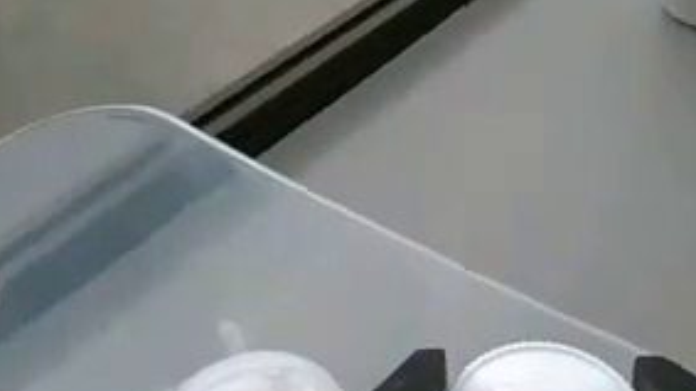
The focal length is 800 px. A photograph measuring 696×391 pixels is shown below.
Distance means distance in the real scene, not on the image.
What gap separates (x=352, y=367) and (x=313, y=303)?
0.024 metres

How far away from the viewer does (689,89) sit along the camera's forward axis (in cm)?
25.4

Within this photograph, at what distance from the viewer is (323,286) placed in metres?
0.221

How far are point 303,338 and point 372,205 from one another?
0.050 m

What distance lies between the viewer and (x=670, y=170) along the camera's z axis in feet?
0.753

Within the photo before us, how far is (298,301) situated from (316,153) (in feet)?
0.197

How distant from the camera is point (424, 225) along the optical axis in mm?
231

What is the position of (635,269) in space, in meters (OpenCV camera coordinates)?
(0.077, 0.020, 0.205)

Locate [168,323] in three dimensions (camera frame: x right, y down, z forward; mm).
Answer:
(-47, 35, 223)

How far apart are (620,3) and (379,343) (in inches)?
6.76

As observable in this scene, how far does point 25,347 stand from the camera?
0.225 metres

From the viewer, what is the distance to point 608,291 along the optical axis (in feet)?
0.661

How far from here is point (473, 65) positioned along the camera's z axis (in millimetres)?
283

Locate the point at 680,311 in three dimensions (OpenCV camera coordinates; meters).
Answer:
(0.085, 0.030, 0.193)

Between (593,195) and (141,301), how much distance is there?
0.433 feet

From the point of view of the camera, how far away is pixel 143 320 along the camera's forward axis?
225 millimetres

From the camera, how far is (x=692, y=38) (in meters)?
0.273
